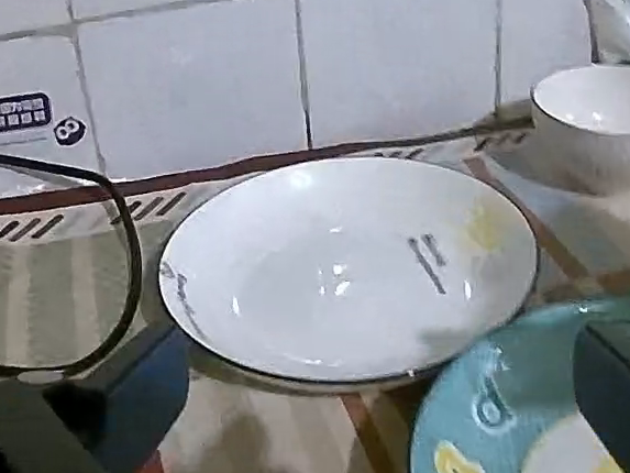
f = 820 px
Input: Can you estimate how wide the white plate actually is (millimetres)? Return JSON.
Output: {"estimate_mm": 200}
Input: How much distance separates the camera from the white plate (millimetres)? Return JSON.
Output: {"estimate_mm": 462}
